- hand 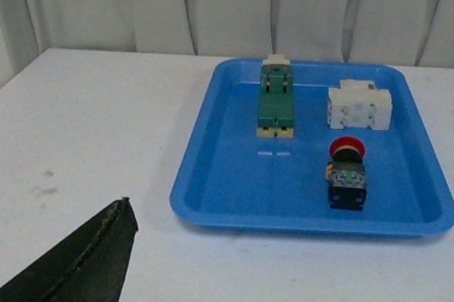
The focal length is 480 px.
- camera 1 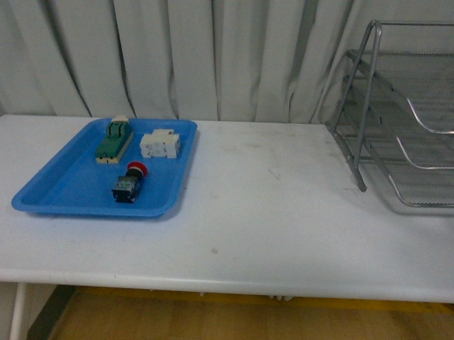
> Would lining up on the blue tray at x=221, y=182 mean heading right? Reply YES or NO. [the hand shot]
NO
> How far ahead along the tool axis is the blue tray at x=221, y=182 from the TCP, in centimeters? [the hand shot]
31.3
